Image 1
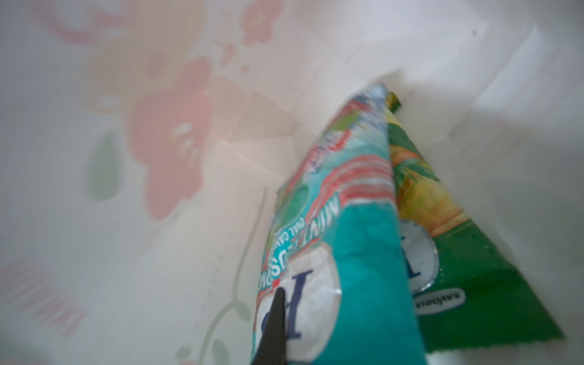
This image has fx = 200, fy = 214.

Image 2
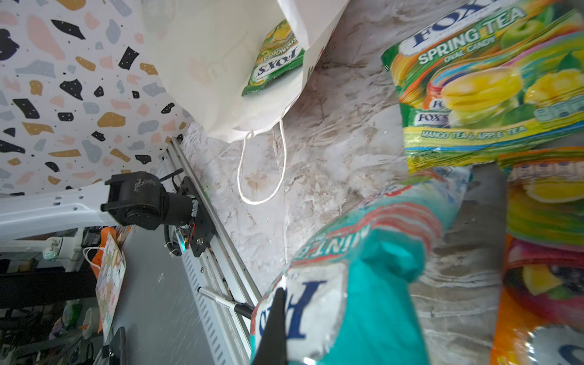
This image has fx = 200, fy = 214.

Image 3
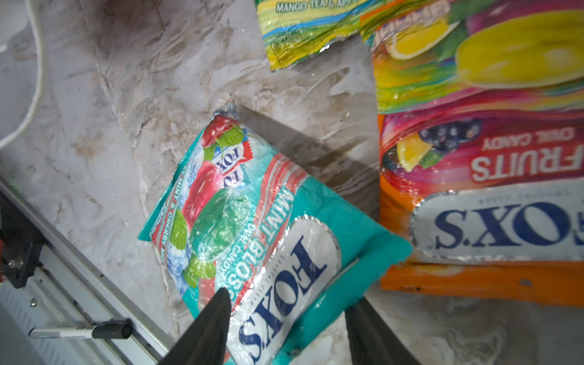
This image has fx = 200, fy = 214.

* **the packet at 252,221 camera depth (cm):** 10.8
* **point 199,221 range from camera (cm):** 12.6
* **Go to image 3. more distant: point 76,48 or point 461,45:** point 76,48
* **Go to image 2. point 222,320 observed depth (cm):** 32.7
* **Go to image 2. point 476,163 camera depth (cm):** 16.8
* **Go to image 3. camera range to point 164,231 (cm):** 14.7
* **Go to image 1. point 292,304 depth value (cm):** 7.7
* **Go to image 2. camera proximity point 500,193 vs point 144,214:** point 500,193
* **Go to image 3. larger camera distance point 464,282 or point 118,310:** point 118,310
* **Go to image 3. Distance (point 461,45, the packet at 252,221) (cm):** 13.1
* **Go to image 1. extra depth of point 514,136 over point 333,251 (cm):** 3.4
